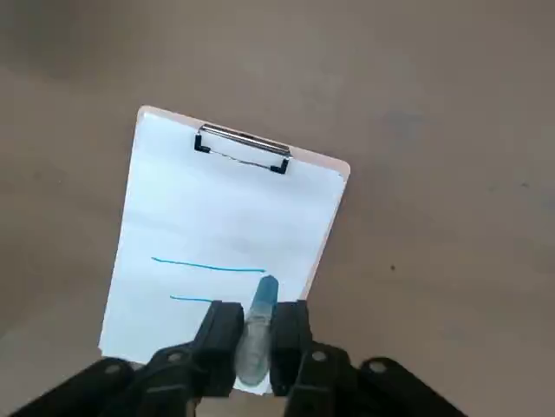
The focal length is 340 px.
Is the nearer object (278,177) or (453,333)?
(278,177)

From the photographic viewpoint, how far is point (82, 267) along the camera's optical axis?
1.259ft

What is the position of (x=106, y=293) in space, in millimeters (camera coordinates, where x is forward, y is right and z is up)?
(393, -205, -95)

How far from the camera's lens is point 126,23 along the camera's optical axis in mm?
312

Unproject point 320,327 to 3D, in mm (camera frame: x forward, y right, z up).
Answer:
(403, 48, -139)

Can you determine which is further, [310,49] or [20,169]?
[20,169]

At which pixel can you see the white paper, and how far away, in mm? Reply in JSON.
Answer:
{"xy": [217, 217], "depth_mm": 360}

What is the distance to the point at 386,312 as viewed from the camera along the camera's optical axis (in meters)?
0.397

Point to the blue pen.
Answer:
(258, 334)

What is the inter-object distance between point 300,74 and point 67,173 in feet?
0.866

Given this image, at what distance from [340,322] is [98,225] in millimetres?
299

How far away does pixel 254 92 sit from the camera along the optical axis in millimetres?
329

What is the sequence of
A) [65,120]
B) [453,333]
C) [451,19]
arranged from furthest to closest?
[453,333] → [65,120] → [451,19]

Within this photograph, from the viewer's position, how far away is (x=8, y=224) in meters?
0.370

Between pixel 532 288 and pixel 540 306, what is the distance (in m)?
0.027

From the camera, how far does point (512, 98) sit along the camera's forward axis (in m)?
0.328

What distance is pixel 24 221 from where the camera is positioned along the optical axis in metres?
0.369

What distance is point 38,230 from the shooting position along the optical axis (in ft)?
1.220

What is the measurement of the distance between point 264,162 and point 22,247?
294 mm
